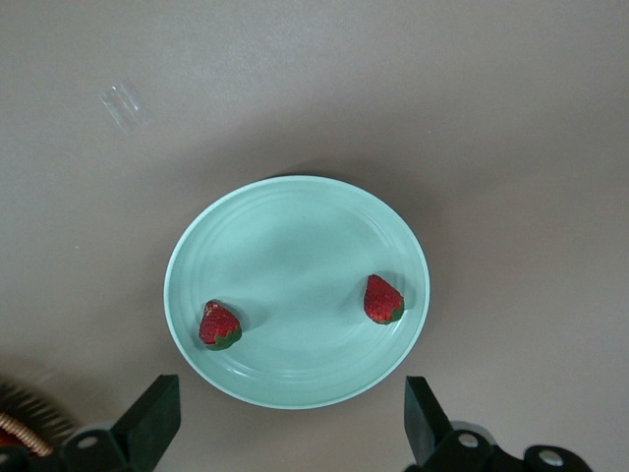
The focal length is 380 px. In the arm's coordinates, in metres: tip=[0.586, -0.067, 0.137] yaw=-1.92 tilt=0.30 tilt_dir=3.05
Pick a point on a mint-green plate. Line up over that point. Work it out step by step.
Mint-green plate: at (296, 237)
Spot straight below the gripper: (288, 254)
Offset right in the picture ≈ 0.007 m
Offset up in the picture ≈ 0.013 m
Picture right, in the arm's axes = (cos(yaw), sin(yaw)) = (cos(-1.92), sin(-1.92)) = (-0.342, -0.940)
Picture up, in the arm's axes = (-sin(yaw), cos(yaw)) = (0.940, -0.342)
Move = offset right · picture right + offset up · picture up = 0.007 · (-0.342, -0.940) + 0.013 · (0.940, -0.342) = (0.010, -0.011) m
New position = tip + move = (0.586, -0.067) + (0.010, -0.011) = (0.596, -0.078) m
Length of the move = √(0.010² + (-0.011)²) = 0.015 m
Lined up already (within 0.02 m)? 0.015 < 0.02, so yes
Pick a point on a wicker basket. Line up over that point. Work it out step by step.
Wicker basket: at (21, 432)
Spot straight below the gripper: (288, 254)
Offset right in the picture ≈ -0.212 m
Offset up in the picture ≈ -0.122 m
Picture right, in the arm's axes = (cos(yaw), sin(yaw)) = (cos(-1.92), sin(-1.92)) = (-0.342, -0.940)
Picture up, in the arm's axes = (-sin(yaw), cos(yaw)) = (0.940, -0.342)
Move = offset right · picture right + offset up · picture up = -0.212 · (-0.342, -0.940) + (-0.122) · (0.940, -0.342) = (-0.042, 0.241) m
New position = tip + move = (0.586, -0.067) + (-0.042, 0.241) = (0.544, 0.174) m
Length of the move = √((-0.042)² + 0.241²) = 0.245 m
Lined up already (within 0.02 m)? 0.245 ≥ 0.02, so no
